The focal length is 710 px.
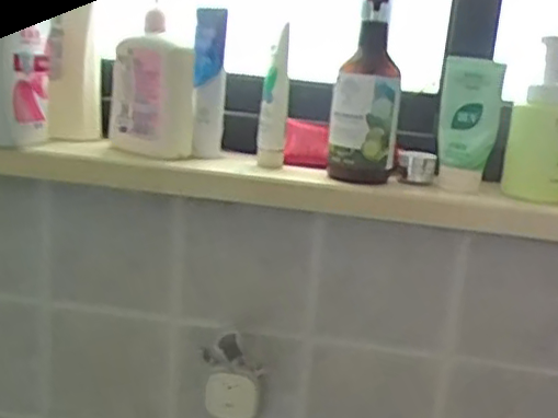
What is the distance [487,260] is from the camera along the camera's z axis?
2.293 ft

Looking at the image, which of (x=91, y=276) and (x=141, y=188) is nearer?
(x=141, y=188)

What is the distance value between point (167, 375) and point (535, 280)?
40.6cm

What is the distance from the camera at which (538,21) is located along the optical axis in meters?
0.777

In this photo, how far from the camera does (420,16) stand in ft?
2.601

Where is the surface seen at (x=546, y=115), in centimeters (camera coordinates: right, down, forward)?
(26.3, -9.2, 69.1)

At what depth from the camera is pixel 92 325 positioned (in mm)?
796

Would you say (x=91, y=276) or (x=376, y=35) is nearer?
(x=376, y=35)

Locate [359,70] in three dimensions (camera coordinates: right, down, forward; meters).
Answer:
(0.079, -0.137, 0.703)

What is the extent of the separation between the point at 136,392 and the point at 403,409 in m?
0.297

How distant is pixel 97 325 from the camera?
31.34 inches

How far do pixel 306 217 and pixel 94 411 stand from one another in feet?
1.140

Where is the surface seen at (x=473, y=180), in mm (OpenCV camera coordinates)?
(194, -29, 706)

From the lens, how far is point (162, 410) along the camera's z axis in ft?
2.654

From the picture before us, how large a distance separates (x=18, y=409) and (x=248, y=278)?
32.3 centimetres

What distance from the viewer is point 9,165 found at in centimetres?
72.0

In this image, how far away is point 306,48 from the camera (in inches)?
30.87

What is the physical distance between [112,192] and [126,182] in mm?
23

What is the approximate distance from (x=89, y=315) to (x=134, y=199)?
0.531ft

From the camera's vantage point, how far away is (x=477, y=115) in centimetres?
70.6
